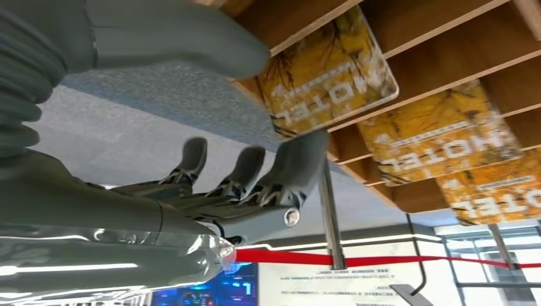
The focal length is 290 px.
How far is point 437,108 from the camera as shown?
14.0 cm

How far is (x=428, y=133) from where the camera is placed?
0.142 metres

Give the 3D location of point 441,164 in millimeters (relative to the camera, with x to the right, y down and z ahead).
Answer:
(84, 6, 140)

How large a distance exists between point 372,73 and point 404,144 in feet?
0.167

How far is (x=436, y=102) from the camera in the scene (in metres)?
0.140

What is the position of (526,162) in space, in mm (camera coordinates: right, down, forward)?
(139, 6, 154)

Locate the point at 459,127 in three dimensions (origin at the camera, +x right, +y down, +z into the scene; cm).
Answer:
(9.0, -1.2, 13.5)

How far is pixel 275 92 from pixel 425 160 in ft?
0.273

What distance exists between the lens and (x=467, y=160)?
0.437 feet

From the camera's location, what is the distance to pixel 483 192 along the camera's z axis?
0.165m

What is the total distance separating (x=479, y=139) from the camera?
0.131 metres

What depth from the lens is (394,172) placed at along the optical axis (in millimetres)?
152

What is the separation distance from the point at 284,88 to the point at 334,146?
57 millimetres

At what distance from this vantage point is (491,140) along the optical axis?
128mm

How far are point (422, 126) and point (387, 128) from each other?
0.017m

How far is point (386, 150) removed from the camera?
0.154 meters
